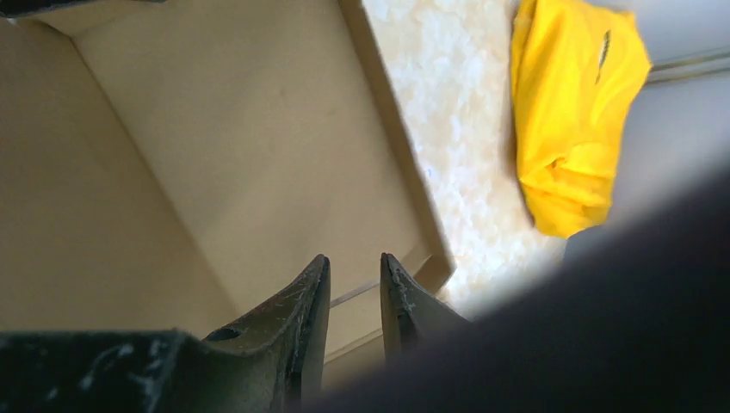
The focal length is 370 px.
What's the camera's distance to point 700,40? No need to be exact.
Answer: 21 in
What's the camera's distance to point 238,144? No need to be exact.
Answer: 8 in
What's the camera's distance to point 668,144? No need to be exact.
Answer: 22 in
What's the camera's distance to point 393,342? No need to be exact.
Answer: 4 in
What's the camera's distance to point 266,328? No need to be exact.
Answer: 3 in
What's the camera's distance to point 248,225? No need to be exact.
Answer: 9 in
